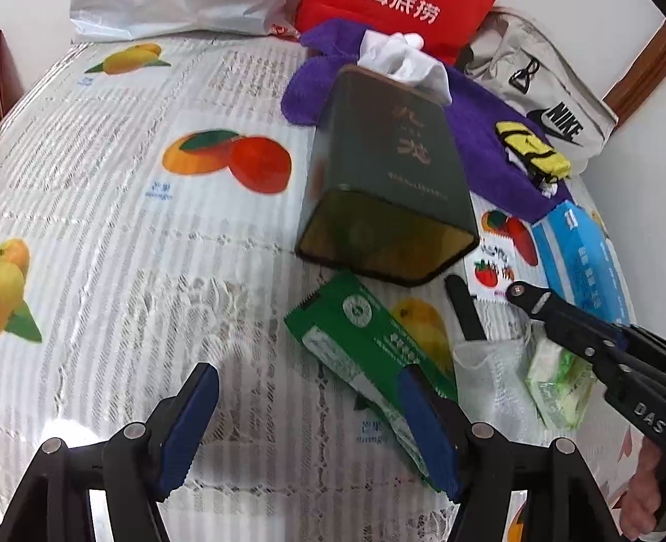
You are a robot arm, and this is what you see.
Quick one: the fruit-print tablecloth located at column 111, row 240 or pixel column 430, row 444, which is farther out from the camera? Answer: The fruit-print tablecloth located at column 111, row 240.
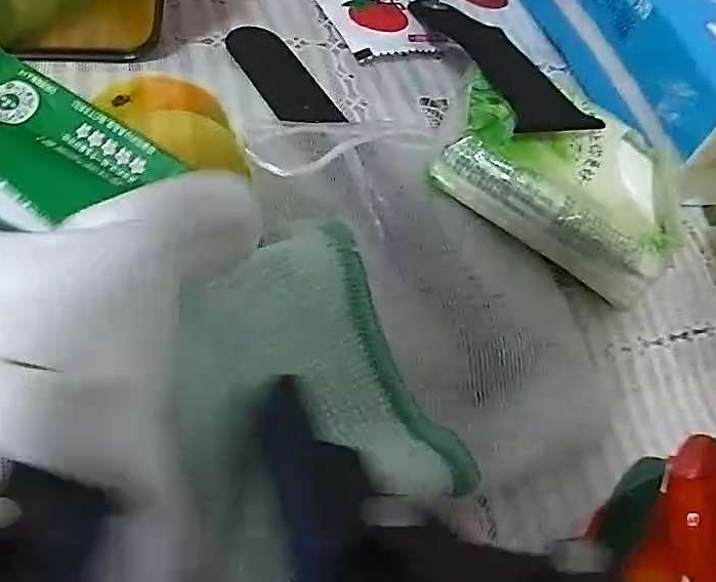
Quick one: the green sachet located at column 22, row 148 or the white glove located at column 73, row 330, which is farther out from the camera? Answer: The green sachet.
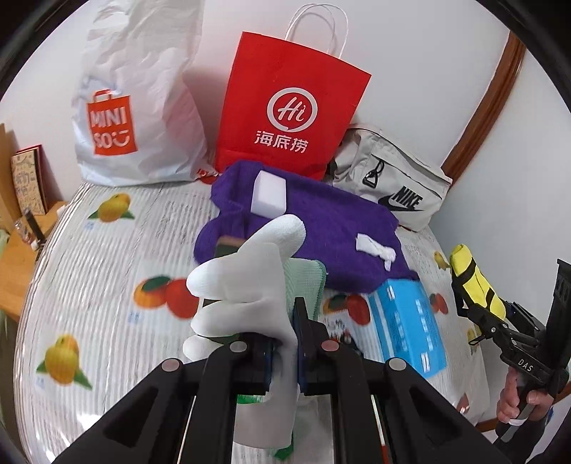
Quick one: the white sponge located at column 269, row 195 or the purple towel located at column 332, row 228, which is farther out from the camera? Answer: The purple towel.
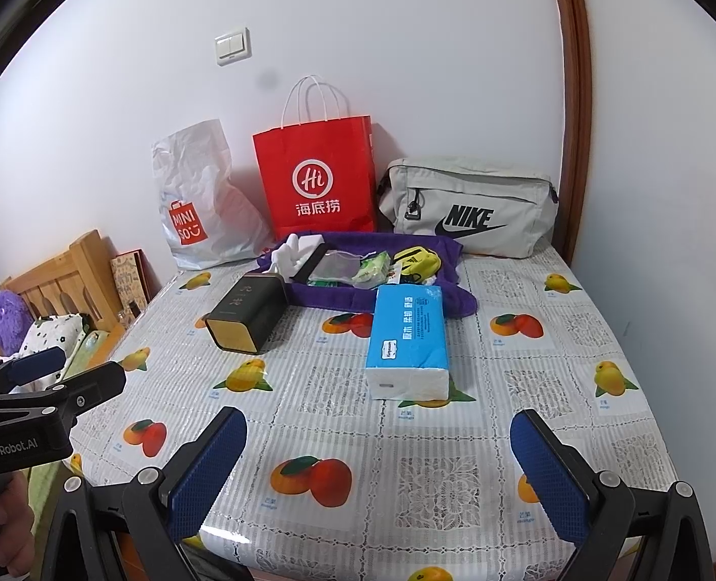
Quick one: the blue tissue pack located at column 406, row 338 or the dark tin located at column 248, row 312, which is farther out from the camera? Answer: The dark tin.
